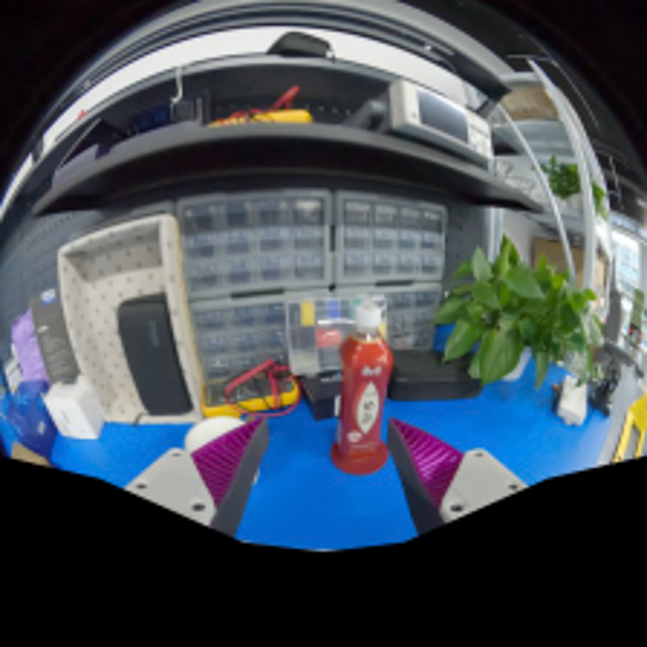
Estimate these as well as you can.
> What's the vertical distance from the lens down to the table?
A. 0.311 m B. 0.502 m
A
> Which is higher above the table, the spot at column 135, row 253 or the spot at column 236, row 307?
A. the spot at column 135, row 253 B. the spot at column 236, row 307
A
